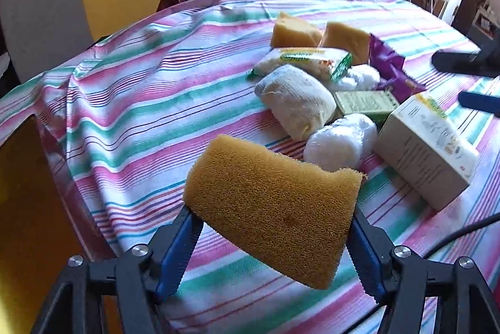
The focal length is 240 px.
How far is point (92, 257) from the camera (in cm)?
13.7
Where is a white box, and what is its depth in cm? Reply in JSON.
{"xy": [427, 154], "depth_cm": 17.0}
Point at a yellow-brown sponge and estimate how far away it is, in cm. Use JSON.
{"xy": [276, 201], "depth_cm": 9.7}
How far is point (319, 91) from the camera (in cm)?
20.7
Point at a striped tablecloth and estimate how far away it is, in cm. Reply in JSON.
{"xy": [124, 115], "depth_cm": 22.0}
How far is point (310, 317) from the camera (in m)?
0.125
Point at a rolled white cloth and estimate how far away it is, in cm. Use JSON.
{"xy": [297, 104], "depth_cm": 20.2}
